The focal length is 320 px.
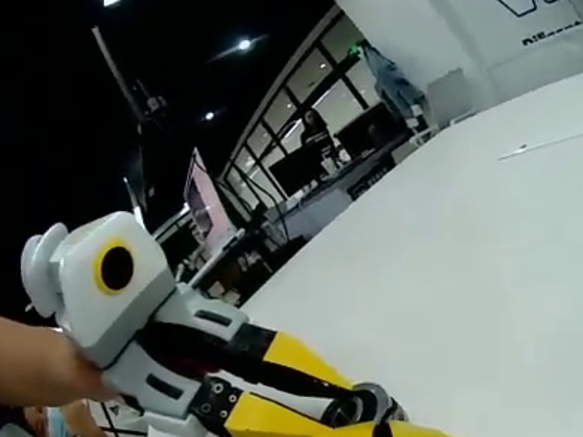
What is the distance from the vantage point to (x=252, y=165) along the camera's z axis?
5.401 metres

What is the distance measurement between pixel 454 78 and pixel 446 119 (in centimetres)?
34.3

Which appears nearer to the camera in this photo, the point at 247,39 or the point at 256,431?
the point at 256,431

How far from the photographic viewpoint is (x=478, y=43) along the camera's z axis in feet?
6.103

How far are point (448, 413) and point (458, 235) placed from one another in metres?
0.178

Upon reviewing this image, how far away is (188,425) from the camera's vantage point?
0.121 meters

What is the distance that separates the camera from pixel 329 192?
2.200 meters

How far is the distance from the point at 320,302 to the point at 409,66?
8.117 ft

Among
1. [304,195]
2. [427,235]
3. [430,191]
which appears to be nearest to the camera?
[427,235]

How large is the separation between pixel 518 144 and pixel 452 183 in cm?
11.5

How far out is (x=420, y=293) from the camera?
0.693ft

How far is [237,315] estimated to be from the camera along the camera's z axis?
17.6 cm

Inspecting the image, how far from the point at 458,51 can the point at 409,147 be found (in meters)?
0.879

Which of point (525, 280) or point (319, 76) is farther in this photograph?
point (319, 76)

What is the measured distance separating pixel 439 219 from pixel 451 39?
2.296 meters

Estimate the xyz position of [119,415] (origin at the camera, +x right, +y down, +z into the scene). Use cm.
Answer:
(-58.7, 55.3, 74.3)

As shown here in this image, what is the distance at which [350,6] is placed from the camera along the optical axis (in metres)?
2.302

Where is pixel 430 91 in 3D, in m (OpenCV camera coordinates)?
(0.988, -1.023, 2.129)

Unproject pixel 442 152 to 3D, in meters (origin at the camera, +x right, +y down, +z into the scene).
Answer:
(0.328, -0.160, 0.644)

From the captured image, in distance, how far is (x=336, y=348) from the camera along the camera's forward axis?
0.226 m

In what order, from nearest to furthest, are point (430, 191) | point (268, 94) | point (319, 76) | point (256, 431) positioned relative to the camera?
point (256, 431) < point (430, 191) < point (319, 76) < point (268, 94)

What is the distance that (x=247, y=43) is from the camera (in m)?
3.462

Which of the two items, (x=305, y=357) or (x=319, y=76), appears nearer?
(x=305, y=357)
